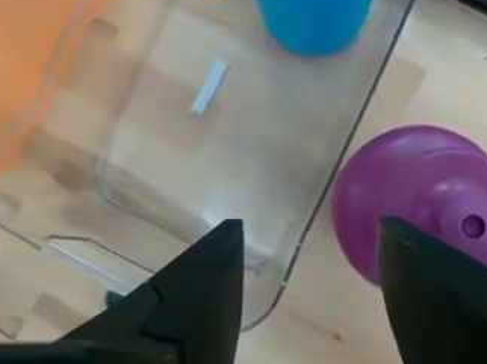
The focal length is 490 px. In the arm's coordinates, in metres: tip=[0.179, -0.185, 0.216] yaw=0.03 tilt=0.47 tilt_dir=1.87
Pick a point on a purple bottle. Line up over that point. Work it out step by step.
Purple bottle: pixel (428, 201)
Where the gripper would land: (331, 227)
Error right in the picture: about 0.030 m
Error up in the picture: about 0.010 m
Picture right, in the arm's axes = (cos(yaw), sin(yaw)) = (cos(0.03), sin(0.03)) = (1.000, 0.030)
Picture up, in the arm's axes = (-sin(yaw), cos(yaw)) = (-0.030, 1.000)
Move = error right * picture right + error up * picture up = 0.030 * (1.000, 0.030) + 0.010 * (-0.030, 1.000) = (0.030, 0.011) m
New position = tip + move = (0.179, -0.185) + (0.030, 0.011) = (0.209, -0.174) m
Length of the move = sqrt(0.030^2 + 0.011^2) = 0.032 m
Lined up to begin with (within 0.02 m)? 0.032 >= 0.02, so no
